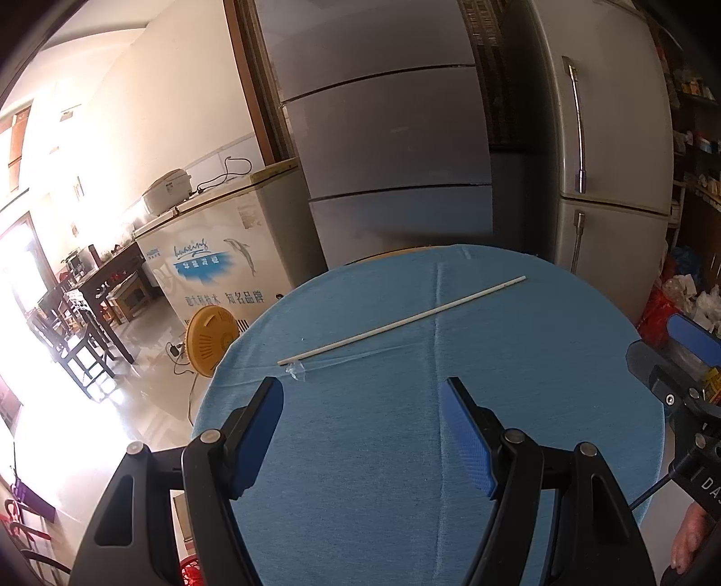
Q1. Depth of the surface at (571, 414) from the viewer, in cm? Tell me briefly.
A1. Roughly 27.9 centimeters.

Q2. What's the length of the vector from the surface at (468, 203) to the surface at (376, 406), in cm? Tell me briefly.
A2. Straight line: 58.3 centimeters.

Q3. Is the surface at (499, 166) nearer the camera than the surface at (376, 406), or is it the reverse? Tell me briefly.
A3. Going with the surface at (376, 406).

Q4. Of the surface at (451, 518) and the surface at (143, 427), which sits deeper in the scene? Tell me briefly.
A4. The surface at (143, 427).

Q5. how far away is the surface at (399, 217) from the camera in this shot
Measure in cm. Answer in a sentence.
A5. Its depth is about 76.2 centimeters.

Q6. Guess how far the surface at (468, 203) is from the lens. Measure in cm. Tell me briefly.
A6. 67.1 centimeters from the camera.

